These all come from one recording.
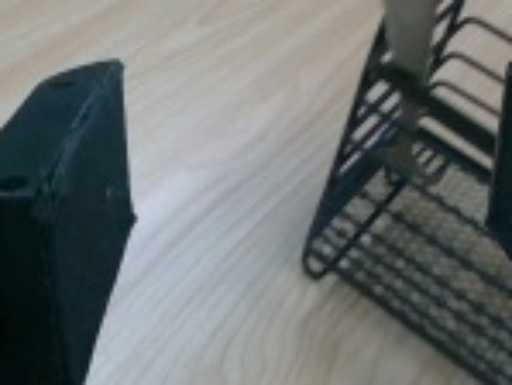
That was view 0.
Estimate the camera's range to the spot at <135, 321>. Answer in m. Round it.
0.29 meters.
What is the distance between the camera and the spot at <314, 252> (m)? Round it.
0.31 meters.
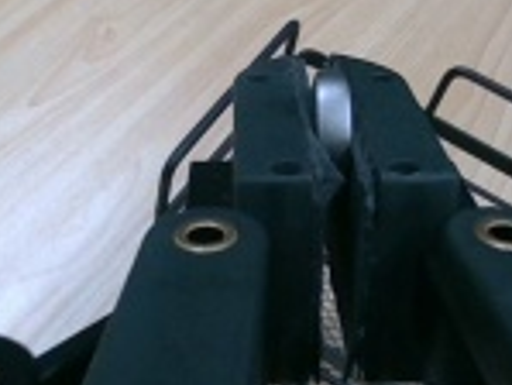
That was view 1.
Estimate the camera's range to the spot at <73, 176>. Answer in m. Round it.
0.34 meters.
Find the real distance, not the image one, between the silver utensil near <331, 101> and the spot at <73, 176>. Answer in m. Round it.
0.25 meters.
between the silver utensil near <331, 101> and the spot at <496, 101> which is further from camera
The spot at <496, 101>.
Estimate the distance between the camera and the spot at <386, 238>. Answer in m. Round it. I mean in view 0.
0.32 meters.
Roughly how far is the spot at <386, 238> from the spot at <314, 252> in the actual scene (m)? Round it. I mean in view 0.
0.03 meters.
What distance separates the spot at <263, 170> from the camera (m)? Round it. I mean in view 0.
0.33 meters.
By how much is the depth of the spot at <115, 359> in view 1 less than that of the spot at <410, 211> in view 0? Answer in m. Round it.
0.26 meters.
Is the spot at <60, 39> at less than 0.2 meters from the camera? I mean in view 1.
No.
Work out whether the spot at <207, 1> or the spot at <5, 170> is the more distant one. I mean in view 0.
The spot at <207, 1>.
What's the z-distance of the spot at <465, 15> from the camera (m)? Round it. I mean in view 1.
0.44 meters.
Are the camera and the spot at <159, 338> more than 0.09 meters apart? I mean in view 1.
No.
